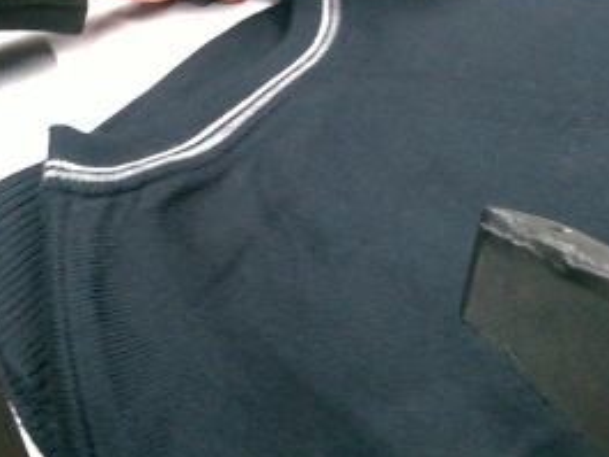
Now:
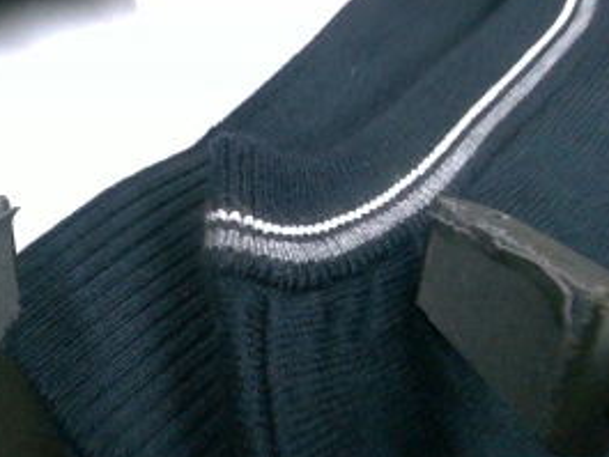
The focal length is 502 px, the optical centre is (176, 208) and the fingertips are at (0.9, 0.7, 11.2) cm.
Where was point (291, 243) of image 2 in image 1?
[90, 175]
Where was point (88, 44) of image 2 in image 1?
[21, 94]
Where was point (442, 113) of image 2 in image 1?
[209, 114]
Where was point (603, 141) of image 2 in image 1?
[312, 127]
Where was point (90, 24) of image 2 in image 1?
[25, 82]
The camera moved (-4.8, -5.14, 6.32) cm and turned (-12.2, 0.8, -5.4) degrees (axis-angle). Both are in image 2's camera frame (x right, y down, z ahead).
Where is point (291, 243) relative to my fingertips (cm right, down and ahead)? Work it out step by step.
In image 1: (90, 175)
Lens distortion: small
With the camera's turn undone = (90, 175) rotated by (12.2, -0.8, 5.4) degrees = (88, 56)
Disparity in x = 88 - 291 = -203 px
Pixels from centre = 88 - 176 = -88 px
Depth = (focal length × move right - pixels from centre × move ahead) / disparity = (502 × (-4.8) - (-88) × 6.32) / (-203) = (-2409.6 - (-556.16)) / (-203) = -1853.44 / (-203) = 9.1 cm
Right of the camera = (x - centre x) × depth / focal length = (291 - 176) × 9.1 / 502 = 2.1 cm
Down from the camera = (y - centre y) × depth / focal length = (243 - 208) × 9.1 / 502 = 0.6 cm
Offset = (right, down, depth) - fingertips = (2.1, 0.6, 9.1) - (0.9, 0.7, 11.2) = (1.2, -0.1, -2.1) cm
Between the fingers? yes
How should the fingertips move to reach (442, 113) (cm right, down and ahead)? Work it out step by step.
In image 1: (209, 114)
Lens distortion: small
With the camera's turn undone = (209, 114) rotated by (12.2, -0.8, 5.4) degrees = (218, 1)
Disparity in x = 218 - 442 = -224 px
Pixels from centre = 218 - 176 = 42 px
Depth = (focal length × move right - pixels from centre × move ahead) / disparity = (502 × (-4.8) - 42 × 6.32) / (-224) = (-2409.6 - 265.44) / (-224) = -2675.04 / (-224) = 11.9 cm
Right of the camera = (x - centre x) × depth / focal length = (442 - 176) × 11.9 / 502 = 6.3 cm
Down from the camera = (y - centre y) × depth / focal length = (113 - 208) × 11.9 / 502 = -2.3 cm
Offset = (right, down, depth) - fingertips = (6.3, -2.3, 11.9) - (0.9, 0.7, 11.2) = (5.4, -3.0, 0.7) cm
Between the fingers? no
